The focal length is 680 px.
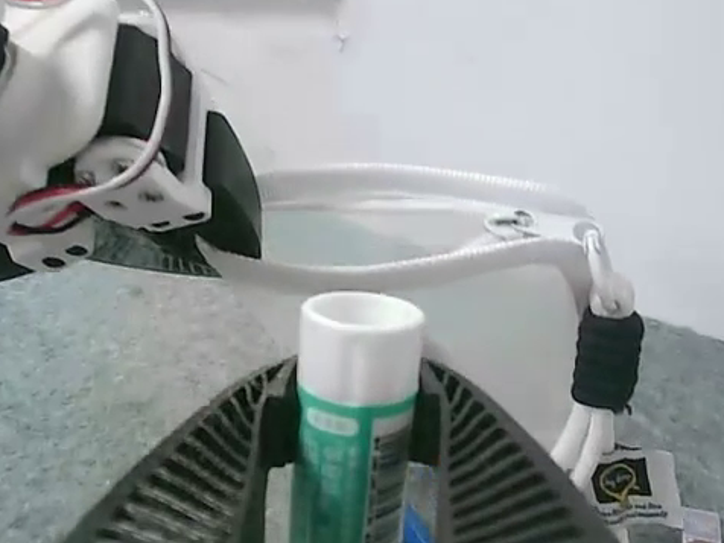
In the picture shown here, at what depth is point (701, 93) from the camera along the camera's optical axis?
1.391 ft

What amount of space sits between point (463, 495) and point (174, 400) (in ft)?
1.131

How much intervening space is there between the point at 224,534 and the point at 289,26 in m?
0.676

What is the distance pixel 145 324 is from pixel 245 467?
0.416 metres

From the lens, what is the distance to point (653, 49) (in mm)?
439

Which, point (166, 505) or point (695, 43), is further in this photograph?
point (695, 43)

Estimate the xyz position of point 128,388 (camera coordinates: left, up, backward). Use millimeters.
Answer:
(141, -70, -427)

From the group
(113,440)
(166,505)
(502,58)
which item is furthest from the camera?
(502,58)

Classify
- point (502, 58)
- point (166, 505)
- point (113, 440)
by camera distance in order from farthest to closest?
point (502, 58), point (113, 440), point (166, 505)

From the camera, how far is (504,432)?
4.07 inches

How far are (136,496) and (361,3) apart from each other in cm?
59.3

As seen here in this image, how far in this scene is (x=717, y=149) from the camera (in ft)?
1.403

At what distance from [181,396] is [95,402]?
5.0 cm

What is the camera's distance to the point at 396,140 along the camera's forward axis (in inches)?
25.49

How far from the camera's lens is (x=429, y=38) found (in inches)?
22.63

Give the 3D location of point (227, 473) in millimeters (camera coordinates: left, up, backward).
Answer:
(18, -28, -97)

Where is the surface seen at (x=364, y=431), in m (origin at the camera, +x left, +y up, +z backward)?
(0.000, -0.026, -0.113)

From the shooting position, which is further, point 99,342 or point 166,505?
point 99,342

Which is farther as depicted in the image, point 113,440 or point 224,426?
point 113,440

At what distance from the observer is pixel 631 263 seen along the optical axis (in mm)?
499

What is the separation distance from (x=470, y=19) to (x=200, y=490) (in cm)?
51.3

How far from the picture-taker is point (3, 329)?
0.502m

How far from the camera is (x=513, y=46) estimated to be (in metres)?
0.518
